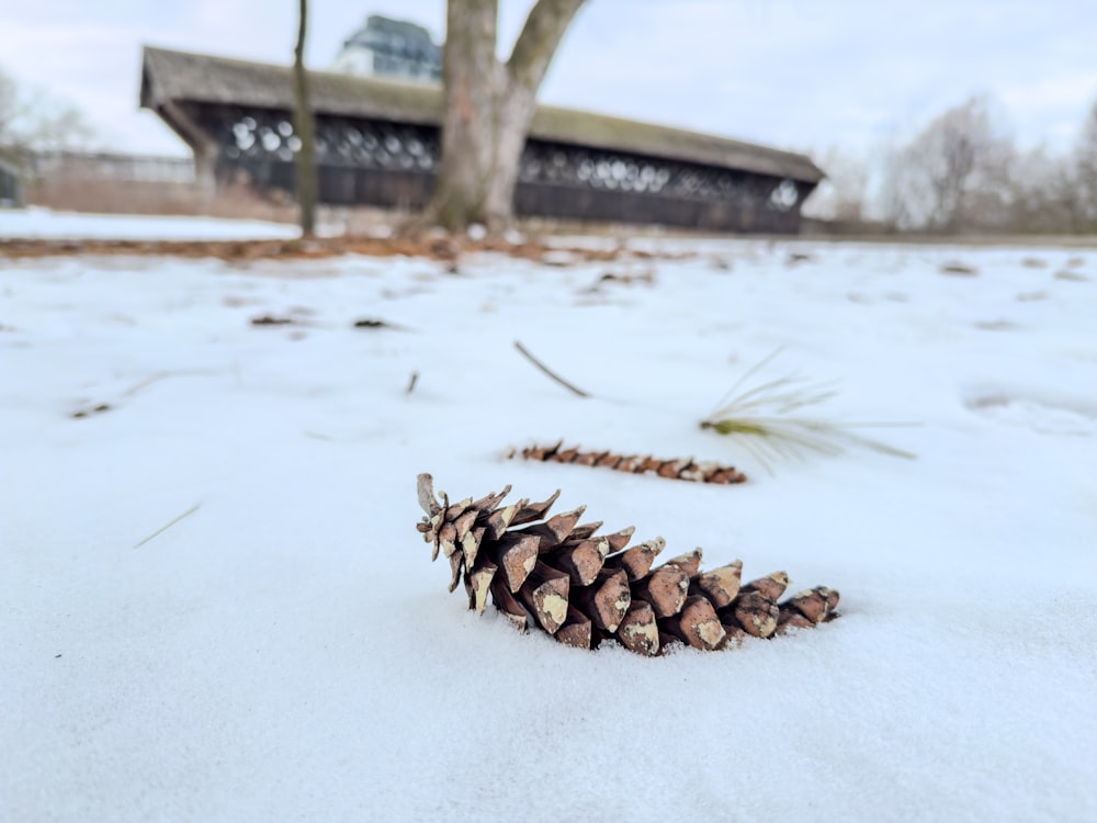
the small twig on snow @ (549, 371) distance from lens (meters): 0.499
